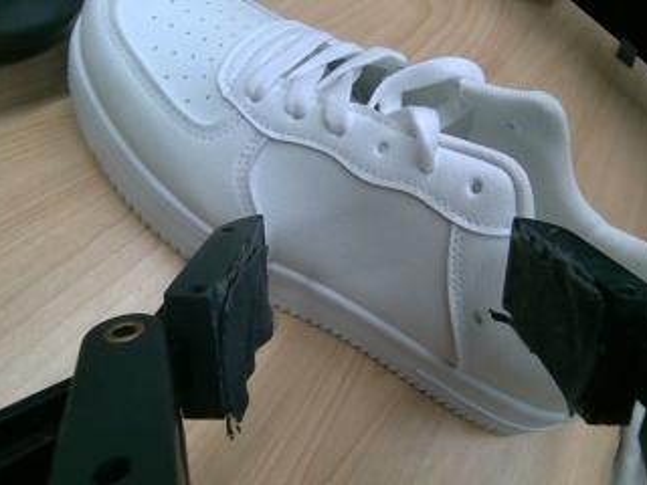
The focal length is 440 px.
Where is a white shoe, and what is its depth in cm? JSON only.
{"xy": [389, 156], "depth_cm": 14.0}
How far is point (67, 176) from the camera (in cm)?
18.2
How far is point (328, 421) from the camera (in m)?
0.178
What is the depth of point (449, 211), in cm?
13.5
